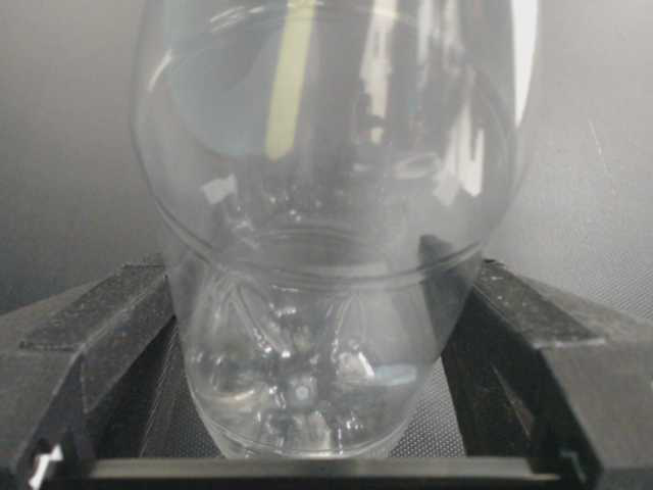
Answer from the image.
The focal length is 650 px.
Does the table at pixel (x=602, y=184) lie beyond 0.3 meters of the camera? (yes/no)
No

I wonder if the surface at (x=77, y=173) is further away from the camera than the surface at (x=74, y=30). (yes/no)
No

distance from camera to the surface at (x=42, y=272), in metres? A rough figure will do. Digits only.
0.16

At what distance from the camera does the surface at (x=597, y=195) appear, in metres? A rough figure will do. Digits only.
0.18

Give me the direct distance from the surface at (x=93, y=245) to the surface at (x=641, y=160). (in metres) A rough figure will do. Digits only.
0.15

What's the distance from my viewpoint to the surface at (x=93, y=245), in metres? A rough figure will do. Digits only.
0.16

